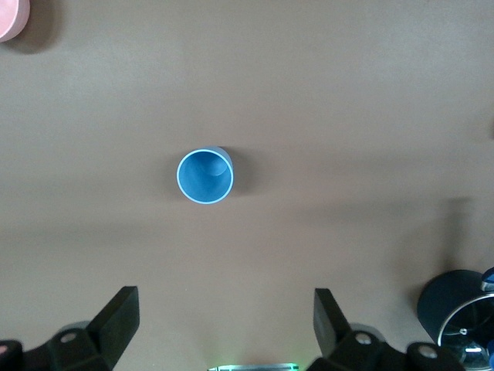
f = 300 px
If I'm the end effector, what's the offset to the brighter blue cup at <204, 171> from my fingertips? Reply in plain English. 62 mm to the left, 43 mm up and 366 mm forward in the gripper frame.
